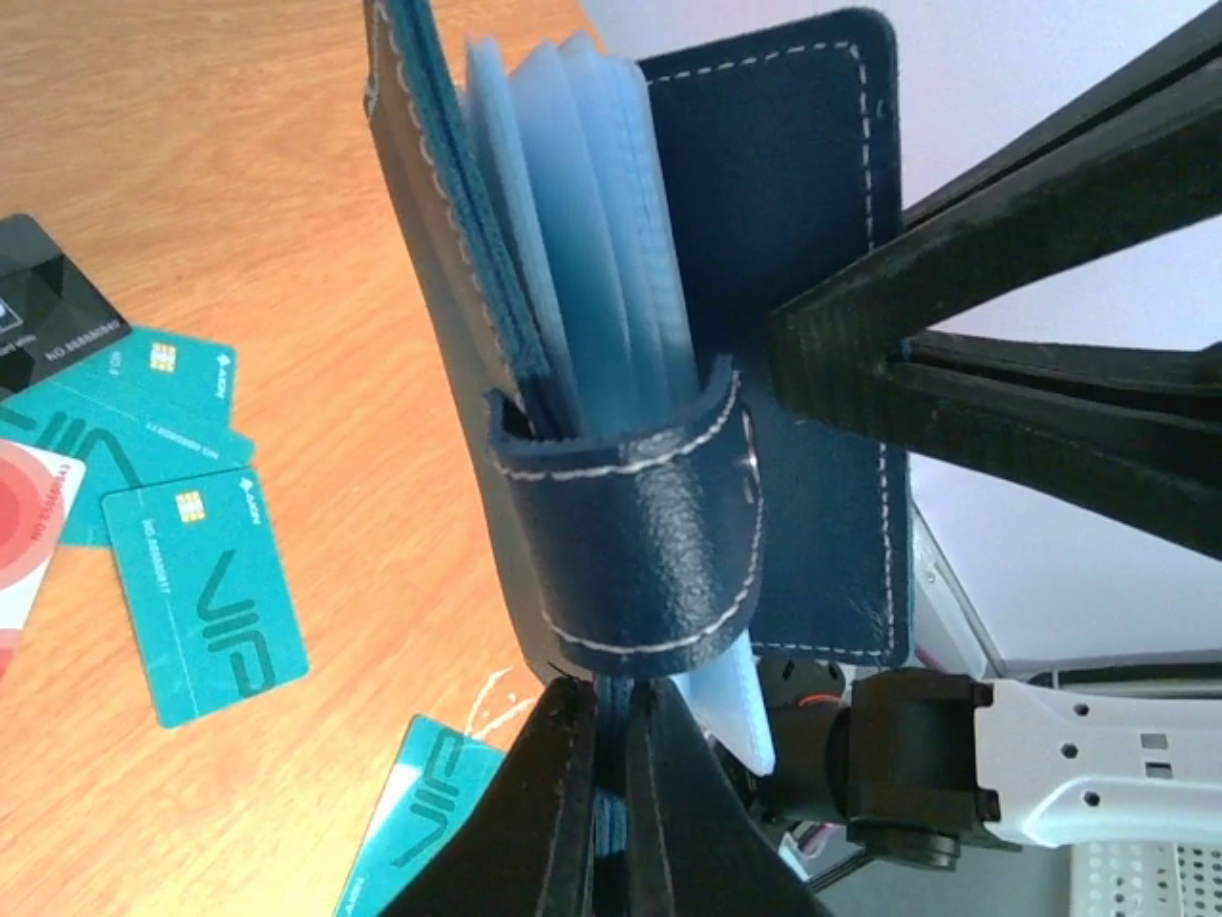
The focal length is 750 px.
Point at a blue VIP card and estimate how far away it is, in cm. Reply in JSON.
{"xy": [218, 635], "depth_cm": 27.5}
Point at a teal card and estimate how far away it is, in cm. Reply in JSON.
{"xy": [443, 772], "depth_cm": 32.1}
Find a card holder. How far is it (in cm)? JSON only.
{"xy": [778, 190], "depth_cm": 9.6}
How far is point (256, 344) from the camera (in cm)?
31.1
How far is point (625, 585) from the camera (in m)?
0.063
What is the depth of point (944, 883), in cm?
54.9
